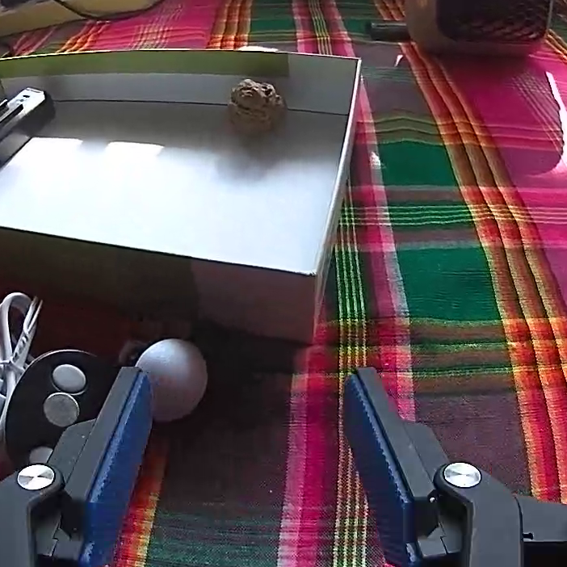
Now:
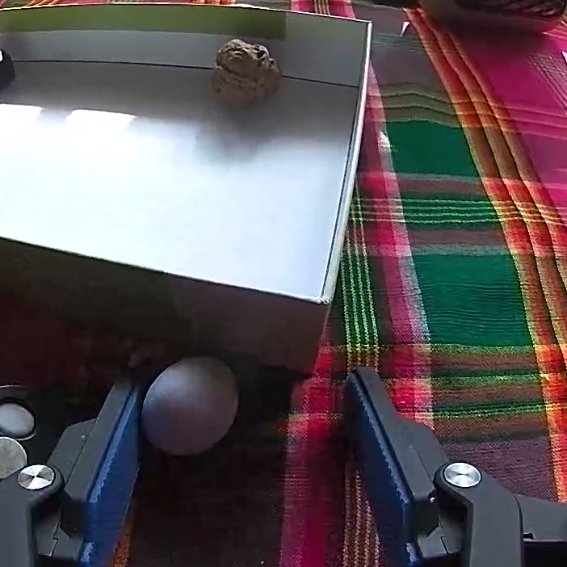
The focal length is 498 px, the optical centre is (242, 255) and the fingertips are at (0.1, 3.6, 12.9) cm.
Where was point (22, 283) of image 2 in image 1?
[75, 275]
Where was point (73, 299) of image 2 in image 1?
[116, 286]
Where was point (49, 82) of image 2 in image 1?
[86, 119]
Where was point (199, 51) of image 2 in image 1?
[215, 89]
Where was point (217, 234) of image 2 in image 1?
[233, 236]
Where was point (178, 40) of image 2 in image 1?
[197, 81]
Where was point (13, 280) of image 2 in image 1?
[67, 273]
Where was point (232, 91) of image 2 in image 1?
[244, 123]
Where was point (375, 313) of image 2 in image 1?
[363, 296]
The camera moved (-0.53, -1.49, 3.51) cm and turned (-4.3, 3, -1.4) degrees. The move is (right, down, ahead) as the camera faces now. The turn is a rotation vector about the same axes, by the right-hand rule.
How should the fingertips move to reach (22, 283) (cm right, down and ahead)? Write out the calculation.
Match in image 1: (75, 275)
Lens distortion: significant, but it mostly cancels in the depth
With the camera's turn undone = (75, 275) rotated by (4.3, -3, 1.4) degrees = (45, 233)
Parallax in y = 233 - 283 = -50 px
Pixels from centre = 233 - 255 = -22 px
Depth = (focal length * move down - pixels from centre * move ahead) / parallax = (498 * (-1.49) - (-22) * 3.51) / (-50) = (-742.02 - (-77.22)) / (-50) = -664.8 / (-50) = 13.3 cm
Right of the camera ~ -6.3 cm
Down from the camera ~ 0.8 cm
Offset = (right, down, depth) - fingertips = (-6.3, 0.8, 13.3) - (0.1, 3.6, 12.9) = (-6.4, -2.8, 0.4) cm
Would closing now pinch that exact spot? no
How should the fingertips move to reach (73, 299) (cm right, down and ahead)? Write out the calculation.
Match in image 1: (116, 286)
Lens distortion: small
With the camera's turn undone = (116, 286) rotated by (4.3, -3, 1.4) degrees = (88, 245)
Parallax in y = 245 - 299 = -54 px
Pixels from centre = 245 - 255 = -10 px
Depth = (focal length * move down - pixels from centre * move ahead) / parallax = (498 * (-1.49) - (-10) * 3.51) / (-54) = (-742.02 - (-35.1)) / (-54) = -706.92 / (-54) = 13.1 cm
Right of the camera ~ -4.7 cm
Down from the camera ~ 1.2 cm
Offset = (right, down, depth) - fingertips = (-4.7, 1.2, 13.1) - (0.1, 3.6, 12.9) = (-4.8, -2.4, 0.2) cm
Would closing now pinch that exact spot? no
